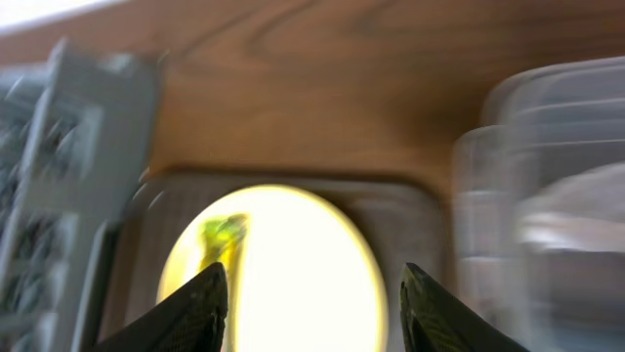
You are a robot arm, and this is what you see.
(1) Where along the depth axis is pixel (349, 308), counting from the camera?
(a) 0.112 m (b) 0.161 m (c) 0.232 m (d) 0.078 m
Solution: c
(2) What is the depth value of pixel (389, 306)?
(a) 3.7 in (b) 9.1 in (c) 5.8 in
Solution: b
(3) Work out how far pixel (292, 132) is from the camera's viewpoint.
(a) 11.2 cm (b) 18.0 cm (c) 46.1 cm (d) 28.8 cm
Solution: d
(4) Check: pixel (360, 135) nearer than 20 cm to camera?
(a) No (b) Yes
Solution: a
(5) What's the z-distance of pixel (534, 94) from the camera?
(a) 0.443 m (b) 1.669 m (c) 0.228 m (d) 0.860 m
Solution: c
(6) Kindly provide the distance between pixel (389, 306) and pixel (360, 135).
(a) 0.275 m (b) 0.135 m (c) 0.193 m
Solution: b
